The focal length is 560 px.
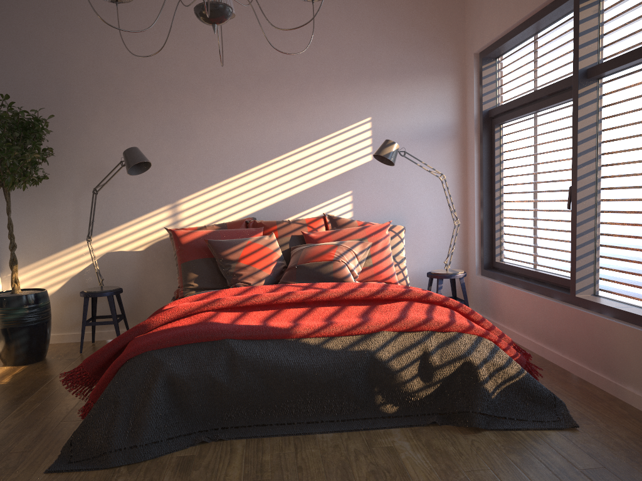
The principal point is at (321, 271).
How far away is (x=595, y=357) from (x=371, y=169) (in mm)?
2538

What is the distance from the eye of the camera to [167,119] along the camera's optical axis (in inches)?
188

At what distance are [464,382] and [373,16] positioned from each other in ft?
11.4

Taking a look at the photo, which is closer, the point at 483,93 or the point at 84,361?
the point at 84,361

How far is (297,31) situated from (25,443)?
3789 millimetres

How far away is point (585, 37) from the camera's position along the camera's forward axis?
3.32m

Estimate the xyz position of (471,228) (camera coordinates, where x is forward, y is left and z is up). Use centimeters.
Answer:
(506, -137, 39)

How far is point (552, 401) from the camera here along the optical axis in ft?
9.20

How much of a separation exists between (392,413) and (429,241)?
2.61 m

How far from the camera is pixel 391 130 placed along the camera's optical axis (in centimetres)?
498

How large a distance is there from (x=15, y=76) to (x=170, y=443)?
364 cm

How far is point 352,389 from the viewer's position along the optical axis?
2769 millimetres

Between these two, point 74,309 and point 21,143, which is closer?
point 21,143

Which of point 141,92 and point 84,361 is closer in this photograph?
point 84,361

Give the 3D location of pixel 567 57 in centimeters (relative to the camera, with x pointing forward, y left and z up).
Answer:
(367, -163, 142)

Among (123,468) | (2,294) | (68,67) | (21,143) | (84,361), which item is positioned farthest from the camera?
(68,67)

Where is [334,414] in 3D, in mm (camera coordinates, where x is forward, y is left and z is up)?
(2792, -68, -724)

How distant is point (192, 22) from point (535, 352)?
3820 millimetres

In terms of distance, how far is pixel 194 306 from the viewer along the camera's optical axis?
9.76 ft

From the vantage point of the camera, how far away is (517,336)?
4.22 m

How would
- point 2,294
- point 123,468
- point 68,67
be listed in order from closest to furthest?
point 123,468 < point 2,294 < point 68,67

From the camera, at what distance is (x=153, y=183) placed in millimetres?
4823

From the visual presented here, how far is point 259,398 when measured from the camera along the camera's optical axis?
2.73 m
